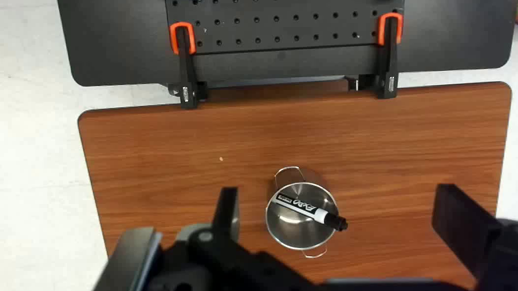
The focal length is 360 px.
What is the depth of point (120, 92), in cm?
128.8
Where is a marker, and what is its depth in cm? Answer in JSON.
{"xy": [311, 211], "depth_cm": 48.6}
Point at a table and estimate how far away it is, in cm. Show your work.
Position in the image: (428, 127)
Edges: (96, 203), (499, 182)
Size in the image = √((499 - 96)² + (203 - 182)²) = 404 px
Actual size ≈ 59.9 cm
Depth = focal length × actual size / size in the image = 360 × 59.9 / 404 = 53.4 cm
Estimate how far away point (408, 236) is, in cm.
55.7
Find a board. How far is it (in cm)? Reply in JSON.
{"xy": [305, 26], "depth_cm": 47.0}
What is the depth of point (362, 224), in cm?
55.0
